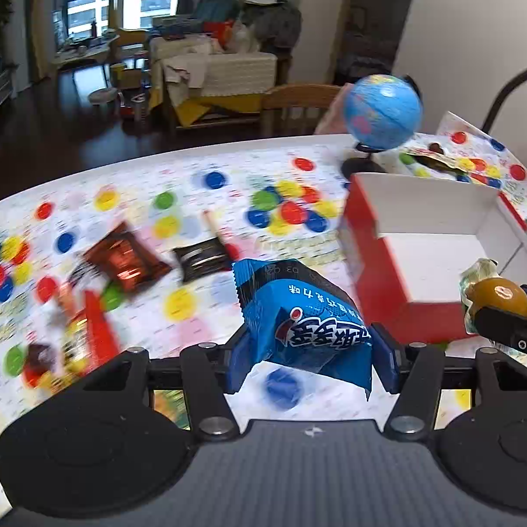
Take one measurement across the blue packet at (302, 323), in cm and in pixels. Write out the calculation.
Physical size ≈ 4.3 cm
Edges: (290, 366), (317, 273)
Apparent size = √((317 − 290)² + (366 − 273)²) = 97 px
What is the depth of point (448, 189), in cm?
47.9
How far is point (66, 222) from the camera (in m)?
0.42
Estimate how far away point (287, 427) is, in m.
0.06
